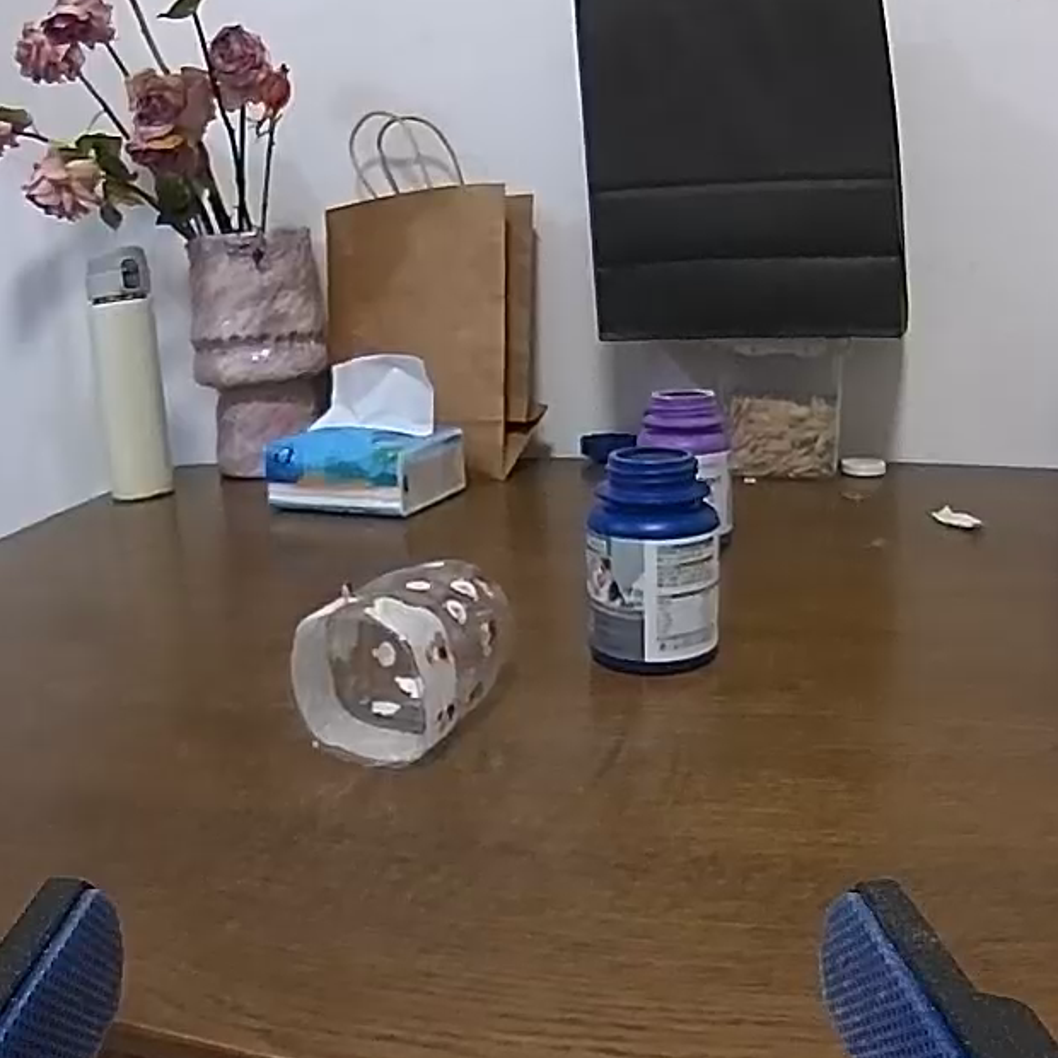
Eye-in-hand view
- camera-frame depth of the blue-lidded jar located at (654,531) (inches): 18.0
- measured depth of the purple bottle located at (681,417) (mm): 642
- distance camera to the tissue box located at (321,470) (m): 0.802
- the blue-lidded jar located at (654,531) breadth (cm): 6.0
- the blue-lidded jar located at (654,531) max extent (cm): 10.2
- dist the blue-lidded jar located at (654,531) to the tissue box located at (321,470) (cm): 40.2
